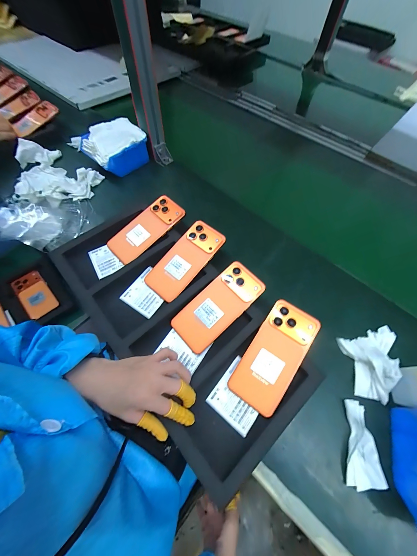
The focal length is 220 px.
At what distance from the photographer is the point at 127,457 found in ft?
0.994

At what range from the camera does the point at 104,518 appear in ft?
0.661

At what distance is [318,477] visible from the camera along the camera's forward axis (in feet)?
0.981

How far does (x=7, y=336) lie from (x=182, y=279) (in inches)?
10.38

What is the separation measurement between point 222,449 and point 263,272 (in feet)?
0.977

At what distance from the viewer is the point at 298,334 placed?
338 millimetres

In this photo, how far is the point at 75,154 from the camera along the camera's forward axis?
59.1cm

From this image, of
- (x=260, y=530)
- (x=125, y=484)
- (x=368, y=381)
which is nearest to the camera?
(x=125, y=484)

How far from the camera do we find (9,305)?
2.003 feet

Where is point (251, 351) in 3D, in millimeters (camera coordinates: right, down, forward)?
(69, 117, 345)

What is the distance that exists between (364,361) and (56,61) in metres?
1.259

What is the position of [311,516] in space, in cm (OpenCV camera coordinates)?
(13.2, 30.4, 27.7)

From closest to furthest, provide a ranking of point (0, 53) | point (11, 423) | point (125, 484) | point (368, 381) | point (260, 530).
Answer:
point (11, 423) < point (125, 484) < point (368, 381) < point (260, 530) < point (0, 53)

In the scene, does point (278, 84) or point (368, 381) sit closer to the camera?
point (368, 381)

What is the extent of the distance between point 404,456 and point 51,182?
0.816 metres

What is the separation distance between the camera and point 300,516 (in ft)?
0.913

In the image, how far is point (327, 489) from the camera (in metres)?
0.291

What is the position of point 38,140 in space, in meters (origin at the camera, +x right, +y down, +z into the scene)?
(-0.439, -0.356, 0.567)

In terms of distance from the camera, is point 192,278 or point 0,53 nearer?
point 192,278

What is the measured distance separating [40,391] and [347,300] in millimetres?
486

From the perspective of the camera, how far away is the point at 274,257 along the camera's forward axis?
1.499ft

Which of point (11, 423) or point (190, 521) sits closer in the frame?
point (11, 423)

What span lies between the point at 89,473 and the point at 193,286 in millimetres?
266
